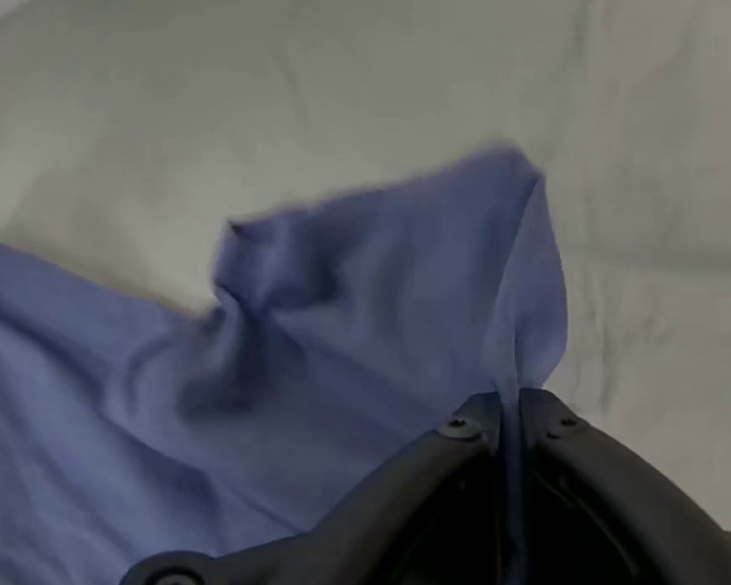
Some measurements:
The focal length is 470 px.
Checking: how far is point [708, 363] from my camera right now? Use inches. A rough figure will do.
6
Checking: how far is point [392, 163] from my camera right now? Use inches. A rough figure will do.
9
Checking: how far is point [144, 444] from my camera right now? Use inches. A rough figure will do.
8
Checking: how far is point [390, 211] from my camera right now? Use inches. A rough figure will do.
8
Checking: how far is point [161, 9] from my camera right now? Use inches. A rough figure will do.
16
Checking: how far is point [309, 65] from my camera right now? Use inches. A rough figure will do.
11
